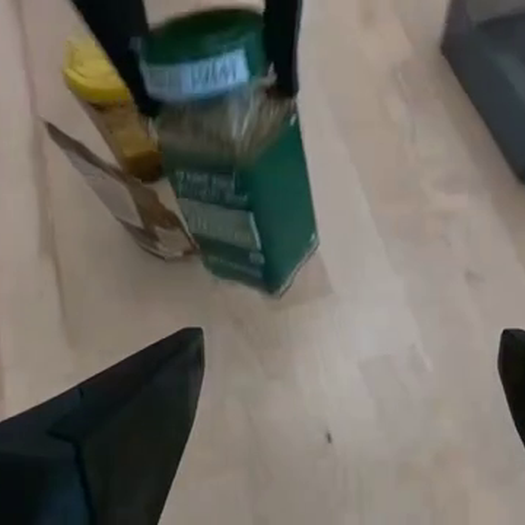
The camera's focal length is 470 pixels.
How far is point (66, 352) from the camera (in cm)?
32.3
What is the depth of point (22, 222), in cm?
35.6
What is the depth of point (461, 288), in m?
0.344
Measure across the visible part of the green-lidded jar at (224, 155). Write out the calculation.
Real size ≈ 5.5 cm
Edges: (163, 169), (301, 138)
Size in the image = √((301 − 163)² + (169 − 138)²) = 141 px
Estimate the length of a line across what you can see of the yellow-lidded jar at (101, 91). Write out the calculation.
Real size ≈ 11.0 cm
Edges: (69, 42), (157, 178)
Size in the image = √((157 − 69)² + (178 − 42)²) = 162 px
